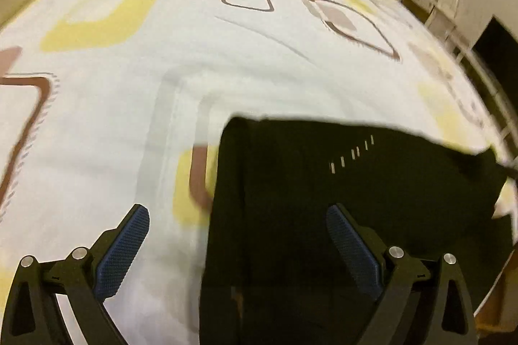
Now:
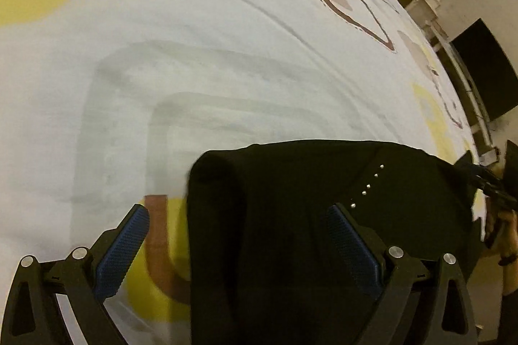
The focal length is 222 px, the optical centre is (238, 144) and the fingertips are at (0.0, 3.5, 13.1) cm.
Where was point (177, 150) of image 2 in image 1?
[215, 121]
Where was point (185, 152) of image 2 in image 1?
[220, 123]
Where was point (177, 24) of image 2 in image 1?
[213, 51]
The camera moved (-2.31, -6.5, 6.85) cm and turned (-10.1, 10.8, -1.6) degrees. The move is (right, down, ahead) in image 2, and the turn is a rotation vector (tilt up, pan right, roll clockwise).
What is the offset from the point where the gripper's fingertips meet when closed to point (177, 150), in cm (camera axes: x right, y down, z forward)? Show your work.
In image 1: (215, 121)
Lens distortion: small
With the camera's turn undone = (215, 121) rotated by (10.1, -10.8, 1.6) degrees = (171, 77)
Disparity in y = 77 - 150 = -73 px
Pixels from centre = 77 - 144 = -67 px
Depth = (focal length * move down - pixels from centre * move ahead) / disparity = (222 * (-6.5) - (-67) * 6.85) / (-73) = (-1443 - (-458.95)) / (-73) = -984.05 / (-73) = 13.5 cm
Right of the camera = (x - centre x) * depth / focal length = (177 - 238) * 13.5 / 222 = -3.7 cm
Down from the camera = (y - centre y) * depth / focal length = (150 - 144) * 13.5 / 222 = 0.4 cm
From the fingertips = (right, down, depth) - fingertips = (-3.7, 0.4, 13.5) - (0.0, 3.5, 13.1) = (-3.7, -3.1, 0.4) cm
If I closed now, would that point be between the fingertips? no
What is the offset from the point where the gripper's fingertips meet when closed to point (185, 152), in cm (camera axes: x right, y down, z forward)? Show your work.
In image 1: (220, 123)
Lens distortion: small
With the camera's turn undone = (220, 123) rotated by (10.1, -10.8, 1.6) degrees = (176, 80)
Disparity in y = 80 - 152 = -72 px
Pixels from centre = 80 - 144 = -64 px
Depth = (focal length * move down - pixels from centre * move ahead) / disparity = (222 * (-6.5) - (-64) * 6.85) / (-72) = (-1443 - (-438.4)) / (-72) = -1004.6 / (-72) = 14.0 cm
Right of the camera = (x - centre x) * depth / focal length = (185 - 238) * 14.0 / 222 = -3.3 cm
Down from the camera = (y - centre y) * depth / focal length = (152 - 144) * 14.0 / 222 = 0.5 cm
From the fingertips = (right, down, depth) - fingertips = (-3.3, 0.5, 14.0) - (0.0, 3.5, 13.1) = (-3.3, -3.0, 0.9) cm
If I closed now, would that point be between the fingertips? no
